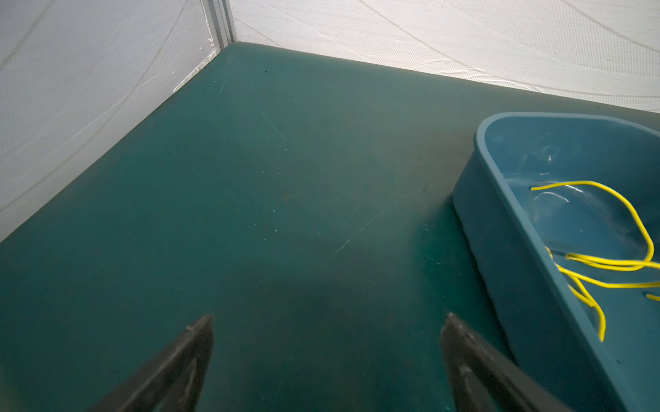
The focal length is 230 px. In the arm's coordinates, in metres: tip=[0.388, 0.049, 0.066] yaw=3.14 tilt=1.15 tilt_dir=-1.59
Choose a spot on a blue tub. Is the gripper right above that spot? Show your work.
Blue tub: pixel (501, 229)
Going straight down, the gripper lands at: (319, 354)
Offset right in the image ~ 0.109 m
Offset up in the image ~ 0.054 m
Image right, in the arm's axes = (cos(yaw), sin(yaw)) = (cos(3.14), sin(3.14)) = (-1.000, 0.002)
Image up, in the arm's axes = (-sin(yaw), cos(yaw)) = (-0.002, -1.000)
Move = offset right * image right + offset up * image up = 0.109 * (-1.000, 0.002) + 0.054 * (-0.002, -1.000) = (-0.109, -0.054) m
Goal = tip + move = (0.388, 0.049) + (-0.109, -0.054) = (0.279, -0.005) m
Distance to move = sqrt((-0.109)**2 + (-0.054)**2) = 0.122 m
Lined up (within 0.02 m)? 0.122 >= 0.02, so no
